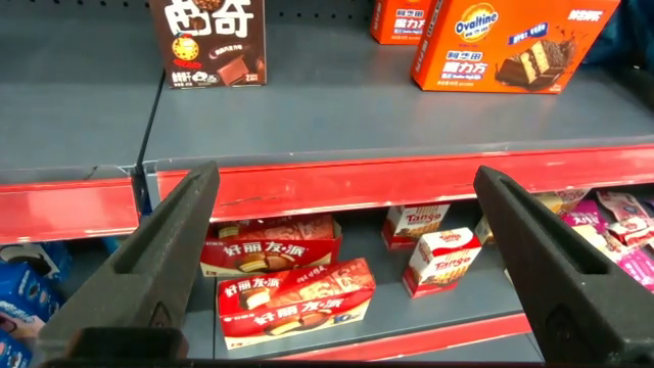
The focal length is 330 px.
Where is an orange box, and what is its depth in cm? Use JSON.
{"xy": [507, 46], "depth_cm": 32.5}
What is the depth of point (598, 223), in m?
0.742
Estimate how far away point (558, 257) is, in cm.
8.0
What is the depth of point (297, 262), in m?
0.587
